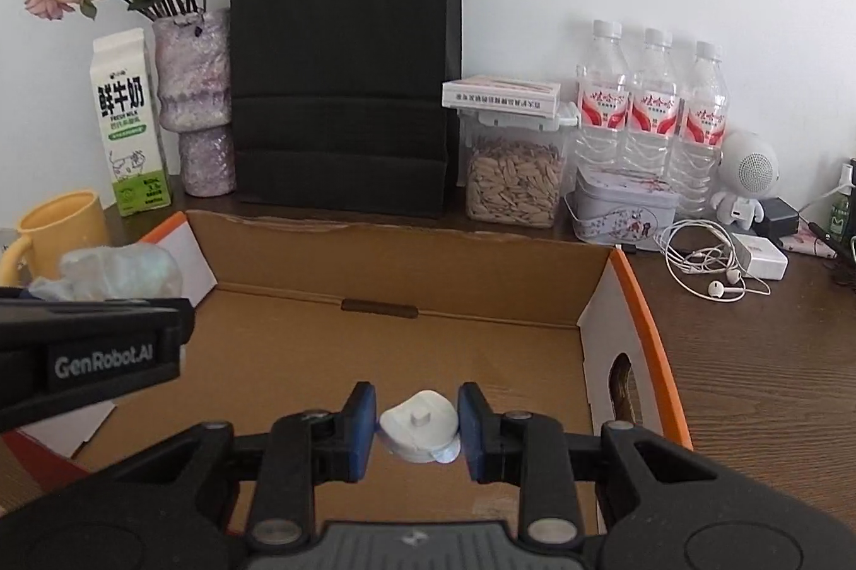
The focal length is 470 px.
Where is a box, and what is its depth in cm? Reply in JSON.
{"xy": [515, 153], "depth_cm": 45.2}
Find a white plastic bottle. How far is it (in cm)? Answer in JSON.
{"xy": [652, 122], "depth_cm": 45.5}
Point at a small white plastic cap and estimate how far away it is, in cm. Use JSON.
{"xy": [603, 28], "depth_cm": 43.4}
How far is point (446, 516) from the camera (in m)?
0.208
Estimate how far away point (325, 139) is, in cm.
48.9
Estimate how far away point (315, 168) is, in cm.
50.6
